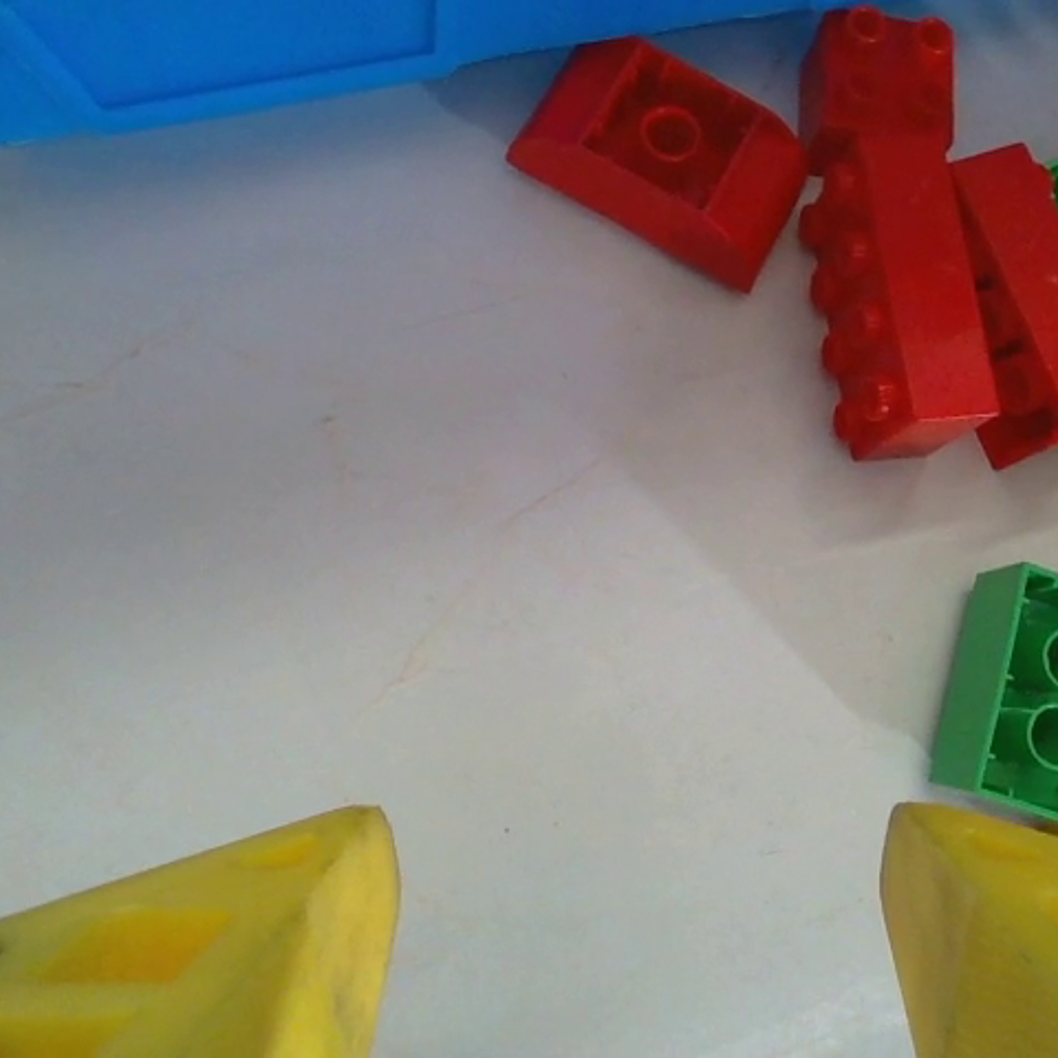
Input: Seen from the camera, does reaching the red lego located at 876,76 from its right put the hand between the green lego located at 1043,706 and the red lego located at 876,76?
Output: yes
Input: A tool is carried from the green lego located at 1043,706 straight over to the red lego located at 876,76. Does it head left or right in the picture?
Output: left
